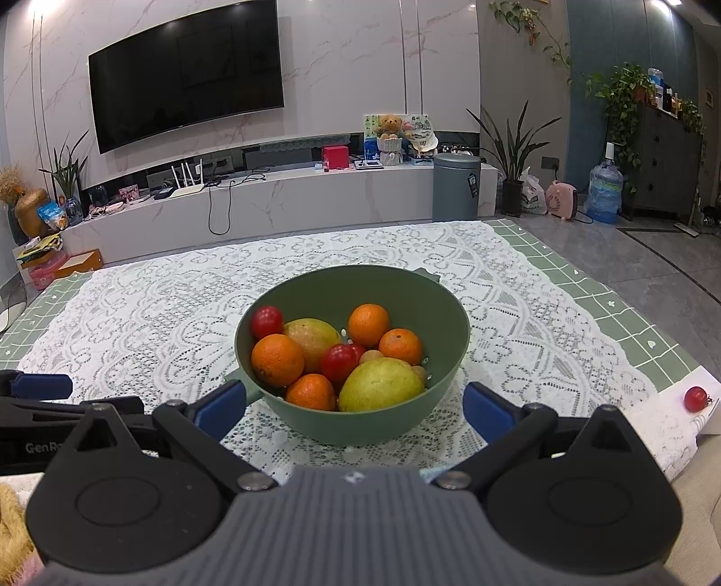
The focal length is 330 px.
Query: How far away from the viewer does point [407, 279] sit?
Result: 13 inches
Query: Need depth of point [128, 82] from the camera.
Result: 51 inches
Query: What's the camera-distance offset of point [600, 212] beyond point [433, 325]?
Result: 60 inches
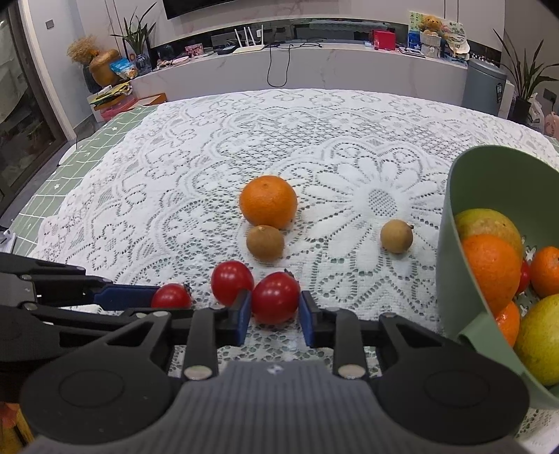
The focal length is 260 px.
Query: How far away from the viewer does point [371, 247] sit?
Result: 8 inches
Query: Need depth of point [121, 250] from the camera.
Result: 9 inches
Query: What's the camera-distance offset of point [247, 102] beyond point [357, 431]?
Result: 15 inches
